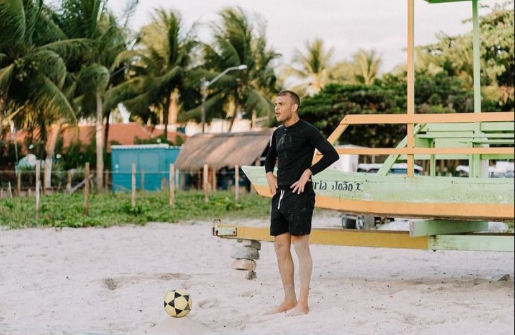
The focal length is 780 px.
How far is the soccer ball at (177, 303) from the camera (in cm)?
607.4
